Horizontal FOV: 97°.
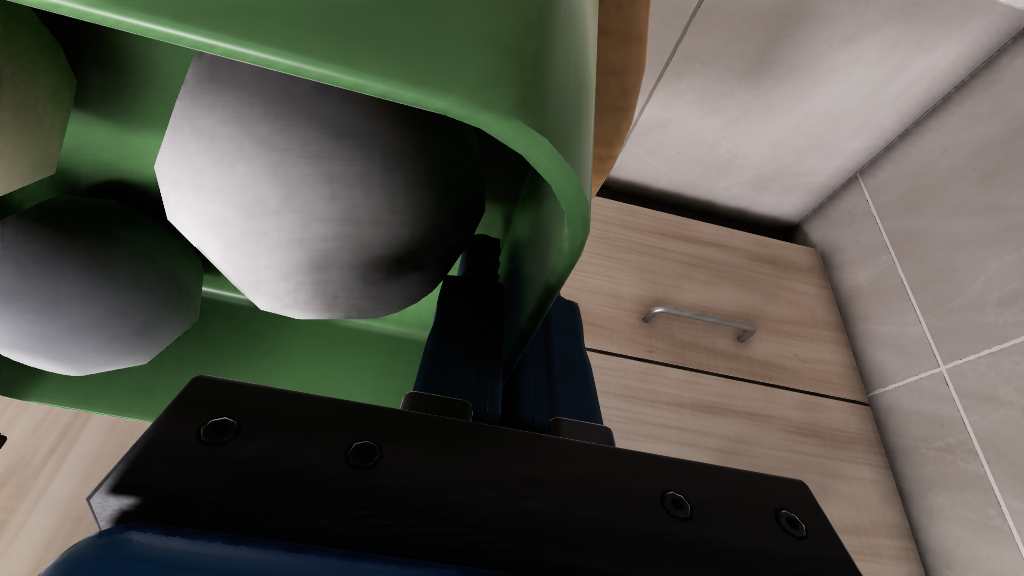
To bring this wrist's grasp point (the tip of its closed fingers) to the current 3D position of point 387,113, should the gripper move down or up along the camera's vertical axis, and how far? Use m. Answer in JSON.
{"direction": "up", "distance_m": 0.026}

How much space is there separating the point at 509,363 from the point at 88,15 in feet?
0.26

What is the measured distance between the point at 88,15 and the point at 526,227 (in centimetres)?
8.0

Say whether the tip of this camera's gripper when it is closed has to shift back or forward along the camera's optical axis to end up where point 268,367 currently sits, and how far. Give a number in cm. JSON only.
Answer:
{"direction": "forward", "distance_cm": 6.4}

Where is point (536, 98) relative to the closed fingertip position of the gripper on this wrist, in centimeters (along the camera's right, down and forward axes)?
(0.5, -1.7, -10.4)

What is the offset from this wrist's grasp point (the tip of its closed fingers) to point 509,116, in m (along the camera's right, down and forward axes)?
(0.003, -0.014, -0.108)

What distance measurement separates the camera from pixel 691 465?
0.230ft

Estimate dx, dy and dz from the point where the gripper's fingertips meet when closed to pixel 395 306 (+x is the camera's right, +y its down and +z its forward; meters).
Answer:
(-0.023, 0.008, -0.054)

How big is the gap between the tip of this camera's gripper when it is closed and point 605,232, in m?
0.55

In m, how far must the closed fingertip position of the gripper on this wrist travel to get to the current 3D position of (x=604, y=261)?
0.51

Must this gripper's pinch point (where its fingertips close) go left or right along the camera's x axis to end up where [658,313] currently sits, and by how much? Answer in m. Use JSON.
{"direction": "right", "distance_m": 0.192}

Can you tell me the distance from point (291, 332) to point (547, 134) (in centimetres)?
21.7

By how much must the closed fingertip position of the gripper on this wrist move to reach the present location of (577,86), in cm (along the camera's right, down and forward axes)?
(1.1, -2.2, -9.5)

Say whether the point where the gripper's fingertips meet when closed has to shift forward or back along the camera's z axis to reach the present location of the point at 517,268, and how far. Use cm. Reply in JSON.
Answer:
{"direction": "back", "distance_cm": 4.5}

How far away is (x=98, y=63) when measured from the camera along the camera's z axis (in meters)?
0.12

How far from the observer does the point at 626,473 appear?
6.6 cm

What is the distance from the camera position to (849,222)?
0.71m

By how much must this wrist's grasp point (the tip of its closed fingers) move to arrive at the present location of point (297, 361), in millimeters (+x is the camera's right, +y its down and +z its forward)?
(-102, 40, 68)

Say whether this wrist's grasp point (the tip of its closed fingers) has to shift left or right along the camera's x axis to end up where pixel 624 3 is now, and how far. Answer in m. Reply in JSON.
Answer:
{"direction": "right", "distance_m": 0.038}

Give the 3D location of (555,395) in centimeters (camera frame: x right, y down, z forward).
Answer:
(0.9, 2.1, 8.9)
